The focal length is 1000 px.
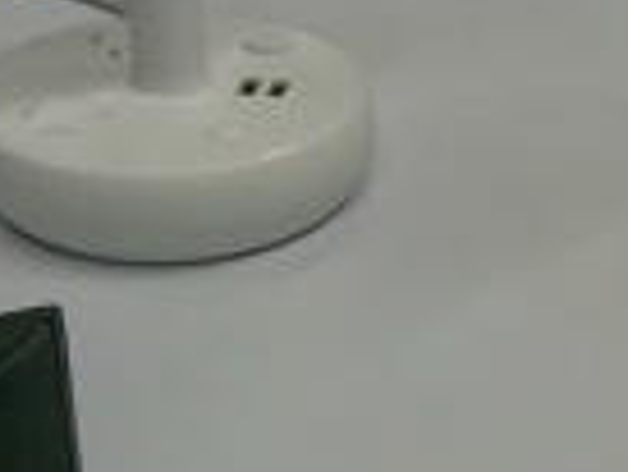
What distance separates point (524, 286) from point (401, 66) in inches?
6.07

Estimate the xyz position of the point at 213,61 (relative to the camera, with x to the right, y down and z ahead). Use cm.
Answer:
(-3.0, -5.3, 32.2)

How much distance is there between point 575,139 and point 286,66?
0.343ft

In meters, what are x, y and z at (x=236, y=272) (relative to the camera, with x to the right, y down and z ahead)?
(-0.020, 0.010, 0.278)

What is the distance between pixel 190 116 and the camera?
0.290 meters

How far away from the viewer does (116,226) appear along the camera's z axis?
27.1cm

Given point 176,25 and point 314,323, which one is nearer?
point 314,323

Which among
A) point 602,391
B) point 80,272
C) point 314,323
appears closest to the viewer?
point 602,391

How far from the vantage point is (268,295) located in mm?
268

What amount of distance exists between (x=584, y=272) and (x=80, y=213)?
137 millimetres

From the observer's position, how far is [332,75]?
316 mm

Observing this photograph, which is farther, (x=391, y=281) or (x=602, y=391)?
(x=391, y=281)

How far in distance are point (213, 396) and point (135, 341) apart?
2.9 centimetres

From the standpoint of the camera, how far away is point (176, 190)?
0.266m

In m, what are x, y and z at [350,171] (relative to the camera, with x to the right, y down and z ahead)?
(0.012, -0.018, 0.296)

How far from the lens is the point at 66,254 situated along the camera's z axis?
11.26 inches

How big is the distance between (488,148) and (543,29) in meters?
0.120

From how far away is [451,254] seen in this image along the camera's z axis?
284mm

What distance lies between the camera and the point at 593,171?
1.071 ft

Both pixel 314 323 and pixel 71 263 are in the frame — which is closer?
pixel 314 323

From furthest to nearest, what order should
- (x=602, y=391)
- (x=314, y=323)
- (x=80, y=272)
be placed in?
1. (x=80, y=272)
2. (x=314, y=323)
3. (x=602, y=391)

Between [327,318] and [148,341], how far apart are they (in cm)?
4.4

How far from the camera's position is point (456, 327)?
25.5 centimetres
